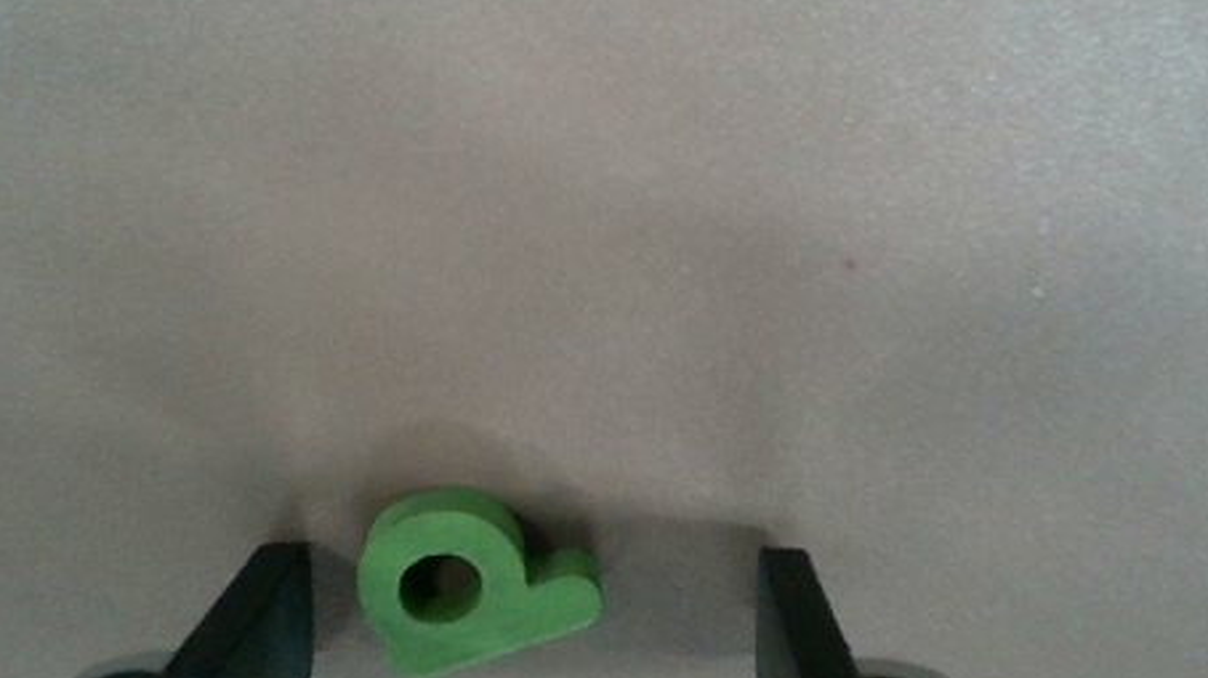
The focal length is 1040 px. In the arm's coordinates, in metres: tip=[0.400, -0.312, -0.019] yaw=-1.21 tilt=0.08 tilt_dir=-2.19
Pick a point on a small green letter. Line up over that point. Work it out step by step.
Small green letter: pixel (448, 586)
Going straight down, the gripper lands at: (531, 627)
Error right in the image ≈ -0.012 m
Error up in the image ≈ 0.014 m
Image right, in the arm's axes = (cos(yaw), sin(yaw)) = (cos(-1.21), sin(-1.21)) = (0.353, -0.936)
Image up, in the arm's axes = (-sin(yaw), cos(yaw)) = (0.936, 0.353)
Move = error right × image right + error up × image up = -0.012 × (0.353, -0.936) + 0.014 × (0.936, 0.353) = (0.009, 0.016) m
New position = tip + move = (0.400, -0.312) + (0.009, 0.016) = (0.409, -0.296) m
Distance to move = √(0.009² + 0.016²) = 0.018 m
Lined up already (within 0.02 m)? 0.018 < 0.02, so yes
